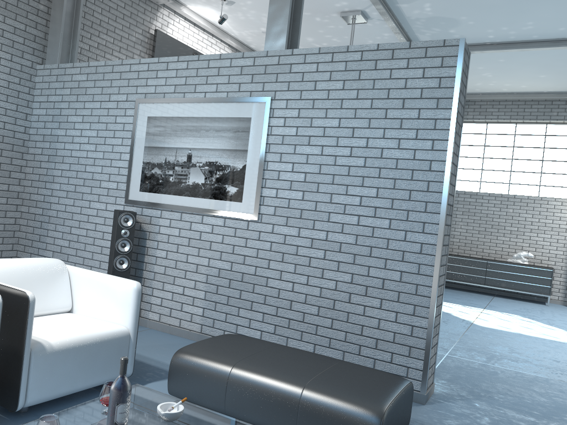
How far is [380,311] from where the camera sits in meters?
3.50

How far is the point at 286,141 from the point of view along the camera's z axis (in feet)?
12.9

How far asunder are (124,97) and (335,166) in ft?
7.71

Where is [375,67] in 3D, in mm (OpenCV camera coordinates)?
(673, -1064, 3607)

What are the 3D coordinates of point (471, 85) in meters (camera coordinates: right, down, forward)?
(3.63, -2.45, 9.48)

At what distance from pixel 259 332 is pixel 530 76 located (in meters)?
7.24

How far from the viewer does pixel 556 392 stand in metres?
3.93

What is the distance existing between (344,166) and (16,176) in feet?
12.3

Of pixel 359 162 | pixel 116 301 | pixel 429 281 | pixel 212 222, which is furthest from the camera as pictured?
pixel 212 222

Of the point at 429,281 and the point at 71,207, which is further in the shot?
the point at 71,207

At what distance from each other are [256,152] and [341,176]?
78cm

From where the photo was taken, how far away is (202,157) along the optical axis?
428 centimetres

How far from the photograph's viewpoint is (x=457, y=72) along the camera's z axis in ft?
10.9

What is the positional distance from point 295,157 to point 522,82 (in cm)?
692

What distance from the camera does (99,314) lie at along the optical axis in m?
3.20

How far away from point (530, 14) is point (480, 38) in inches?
38.1

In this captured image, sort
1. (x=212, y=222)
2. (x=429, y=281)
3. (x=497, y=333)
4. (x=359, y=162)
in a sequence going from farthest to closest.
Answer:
1. (x=497, y=333)
2. (x=212, y=222)
3. (x=359, y=162)
4. (x=429, y=281)

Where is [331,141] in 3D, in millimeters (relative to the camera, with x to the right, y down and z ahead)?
(369, -542, 3740)

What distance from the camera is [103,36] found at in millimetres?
6176

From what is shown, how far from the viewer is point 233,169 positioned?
4127 millimetres

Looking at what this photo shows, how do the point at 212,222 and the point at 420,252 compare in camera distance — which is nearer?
the point at 420,252

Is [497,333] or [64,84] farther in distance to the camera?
[497,333]

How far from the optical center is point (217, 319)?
4.15m
